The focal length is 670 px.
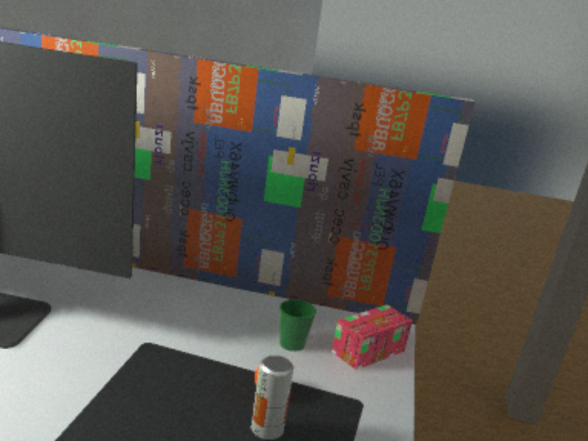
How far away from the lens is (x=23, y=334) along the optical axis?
47.34 inches

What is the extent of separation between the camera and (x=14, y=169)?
112.4 centimetres

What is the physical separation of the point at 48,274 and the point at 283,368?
0.695m

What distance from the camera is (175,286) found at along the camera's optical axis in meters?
1.473

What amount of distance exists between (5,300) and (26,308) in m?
0.054

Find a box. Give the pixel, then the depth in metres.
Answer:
[370,337], 1.253 metres

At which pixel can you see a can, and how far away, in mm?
[272, 397], 1006 mm

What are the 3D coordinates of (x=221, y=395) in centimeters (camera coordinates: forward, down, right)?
(113.3, 30.5, -12.6)

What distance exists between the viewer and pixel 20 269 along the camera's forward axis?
1.446 metres

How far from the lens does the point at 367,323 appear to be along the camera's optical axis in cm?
128.8

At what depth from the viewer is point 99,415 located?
3.407ft

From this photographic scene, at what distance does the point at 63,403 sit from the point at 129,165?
40.7 centimetres

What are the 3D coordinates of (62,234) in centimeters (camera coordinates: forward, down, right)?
(115.5, 2.4, -40.9)

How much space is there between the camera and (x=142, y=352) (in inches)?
47.95

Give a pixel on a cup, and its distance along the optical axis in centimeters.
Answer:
(295, 326), 126.5 centimeters

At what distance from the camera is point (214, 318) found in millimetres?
1368
